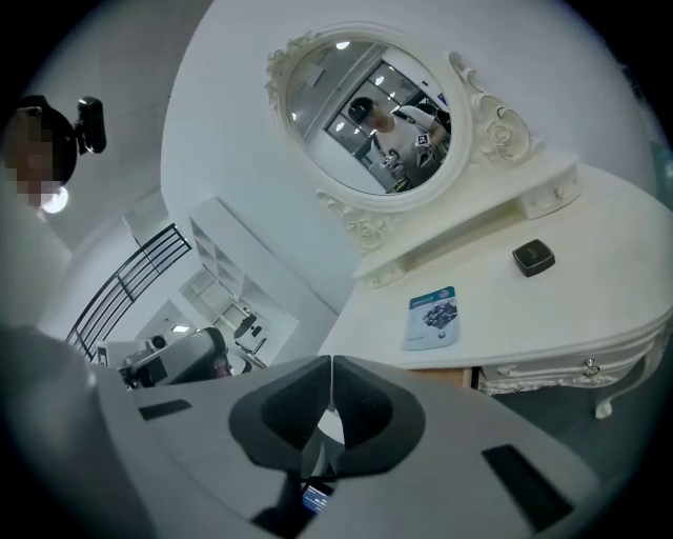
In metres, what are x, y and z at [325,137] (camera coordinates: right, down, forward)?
(-0.033, -0.488, 0.448)

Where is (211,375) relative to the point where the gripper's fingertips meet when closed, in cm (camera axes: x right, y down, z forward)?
(-10.8, 3.9, 0.6)

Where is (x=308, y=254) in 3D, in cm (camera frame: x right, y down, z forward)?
(-15.6, -13.8, 92.9)

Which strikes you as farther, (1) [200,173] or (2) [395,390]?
(1) [200,173]

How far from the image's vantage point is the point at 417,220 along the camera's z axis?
46.4 cm

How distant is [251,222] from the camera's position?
38.66 inches

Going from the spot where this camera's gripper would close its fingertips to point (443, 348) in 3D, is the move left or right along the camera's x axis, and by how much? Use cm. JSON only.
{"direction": "right", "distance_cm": 19.8}

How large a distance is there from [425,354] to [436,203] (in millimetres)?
411

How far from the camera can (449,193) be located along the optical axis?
14.20 inches

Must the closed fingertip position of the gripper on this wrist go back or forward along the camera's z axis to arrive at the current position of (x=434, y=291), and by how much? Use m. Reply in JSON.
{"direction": "forward", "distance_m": 0.247}

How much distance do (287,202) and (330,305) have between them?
78.3 centimetres

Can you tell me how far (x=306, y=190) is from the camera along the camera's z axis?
638 mm

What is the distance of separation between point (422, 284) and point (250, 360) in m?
2.243

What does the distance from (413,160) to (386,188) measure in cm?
12.4

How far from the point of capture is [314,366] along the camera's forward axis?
0.088m

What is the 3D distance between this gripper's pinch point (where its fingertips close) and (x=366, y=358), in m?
0.313

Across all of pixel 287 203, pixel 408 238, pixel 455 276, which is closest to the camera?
pixel 455 276

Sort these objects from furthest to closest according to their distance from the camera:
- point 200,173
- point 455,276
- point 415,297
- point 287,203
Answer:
point 200,173, point 287,203, point 415,297, point 455,276

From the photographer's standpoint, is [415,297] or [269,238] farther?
[269,238]

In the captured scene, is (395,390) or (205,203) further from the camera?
(205,203)

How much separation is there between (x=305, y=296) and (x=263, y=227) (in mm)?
560

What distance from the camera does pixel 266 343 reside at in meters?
1.323

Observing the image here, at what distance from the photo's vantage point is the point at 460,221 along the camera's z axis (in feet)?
1.033

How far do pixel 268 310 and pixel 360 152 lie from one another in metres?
1.534

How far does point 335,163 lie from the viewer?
495 millimetres

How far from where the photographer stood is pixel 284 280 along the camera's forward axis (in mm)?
1105

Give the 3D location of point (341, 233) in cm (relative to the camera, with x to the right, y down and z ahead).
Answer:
(2.9, -20.3, 71.3)
